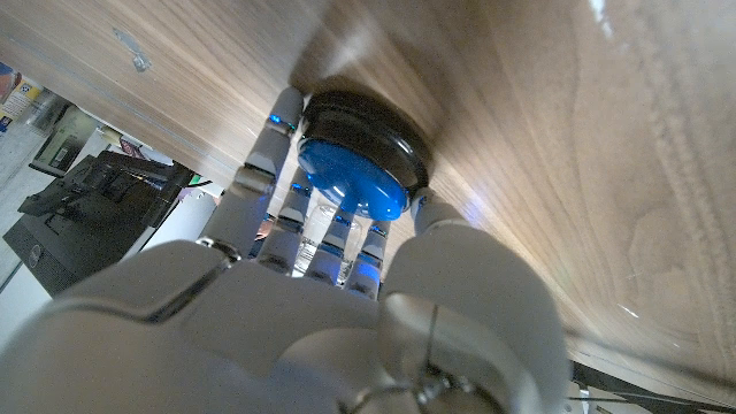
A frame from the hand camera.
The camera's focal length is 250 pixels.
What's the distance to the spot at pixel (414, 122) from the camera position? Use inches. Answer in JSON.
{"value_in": 4.3}
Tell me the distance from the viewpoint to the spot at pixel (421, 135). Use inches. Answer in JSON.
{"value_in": 4.3}
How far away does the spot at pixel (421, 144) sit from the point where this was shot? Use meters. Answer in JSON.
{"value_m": 0.110}
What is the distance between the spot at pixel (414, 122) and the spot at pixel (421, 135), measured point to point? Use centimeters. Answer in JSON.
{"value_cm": 0.6}
